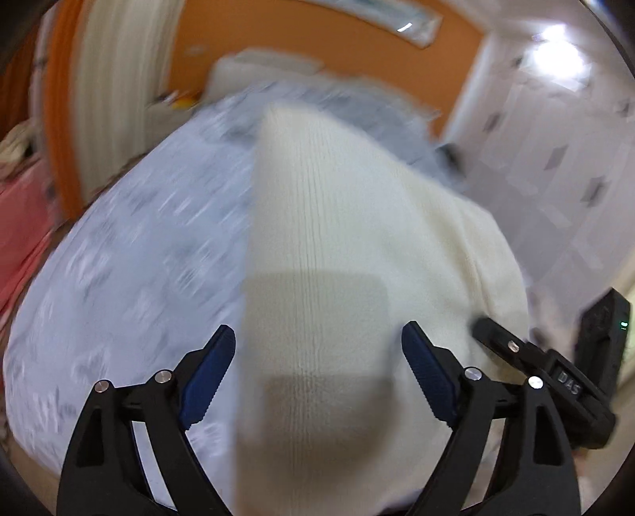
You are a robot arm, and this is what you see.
Q: How far away from the viewer does the surface at (505, 151) sit? (Unit: m) Reply in plain English.
A: From the viewpoint of this photo, the surface at (505, 151) is 1.55 m away.
Q: What distance separates the surface at (321, 49) from the surface at (146, 133)? (Unit: m) Reply in plain English.
A: Measured point to point, the surface at (321, 49) and the surface at (146, 133) are 1.54 m apart.
Q: From this vantage point, how far off is the surface at (146, 133)? (Unit: m) Reply in plain English.
A: From the lens, the surface at (146, 133) is about 1.38 m away.
Q: Seen from the camera, which is farther off, the surface at (310, 93) or the surface at (170, 366)? Reply in plain English.
A: Of the surface at (310, 93) and the surface at (170, 366), the more remote from the camera is the surface at (310, 93).
Q: What's the distance from my viewpoint to the surface at (165, 306)? (Unit: m) Reply in plain English.
A: The surface at (165, 306) appears at a camera distance of 0.33 m.
Q: Give me the range from the camera to the surface at (321, 49). (Unit: m) Reply in plain English.
A: The estimated depth of the surface at (321, 49) from the camera is 1.45 m.
Q: Looking at this photo, what's the depth of the surface at (238, 237)? (Unit: m) Reply in plain English.
A: Measured from the camera, the surface at (238, 237) is 0.50 m away.
Q: I'm wondering how far the surface at (310, 93) is from the surface at (238, 237). (Unit: m) Reply in plain English.
A: Straight-line distance, the surface at (238, 237) to the surface at (310, 93): 1.31 m.
